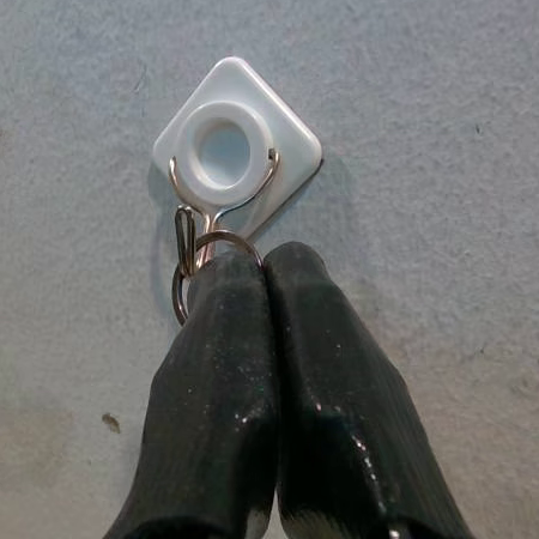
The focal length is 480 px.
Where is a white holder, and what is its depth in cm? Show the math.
Position in the image: (234, 119)
Opposite edges: (187, 100), (286, 199)
Apparent size = sqrt((286 - 187)^2 + (199 - 100)^2) = 140 px
Physical size: about 4.4 cm
Depth = focal length * physical size / apparent size = 480 * 4.4 / 140 = 15.1 cm
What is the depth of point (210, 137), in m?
0.147
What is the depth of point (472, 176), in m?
0.118
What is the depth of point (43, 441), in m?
0.223
